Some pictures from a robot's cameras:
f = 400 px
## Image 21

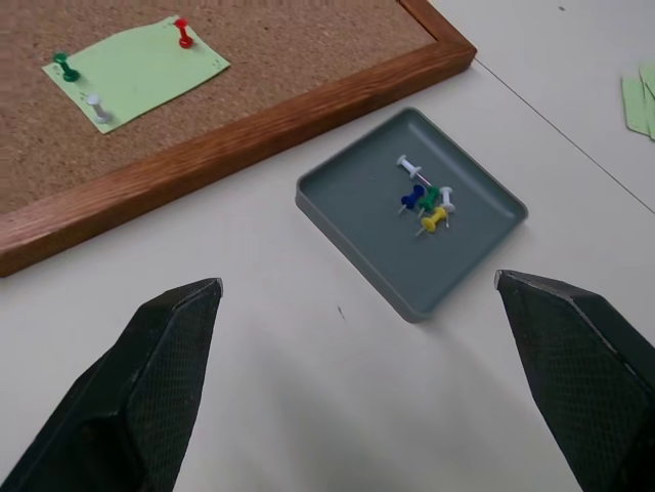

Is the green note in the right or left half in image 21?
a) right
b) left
b
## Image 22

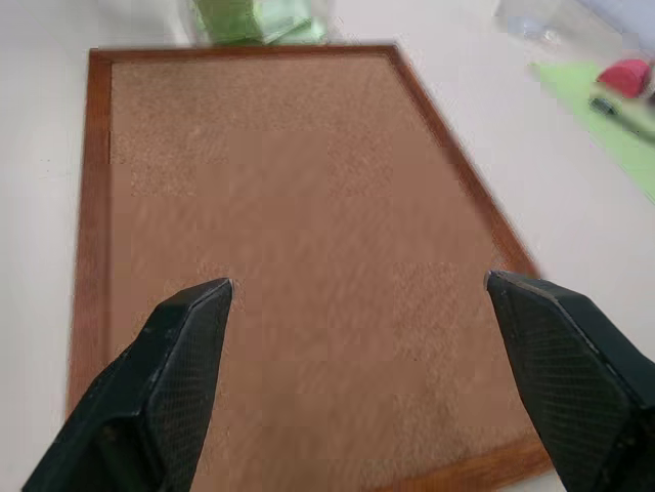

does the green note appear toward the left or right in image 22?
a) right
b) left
a
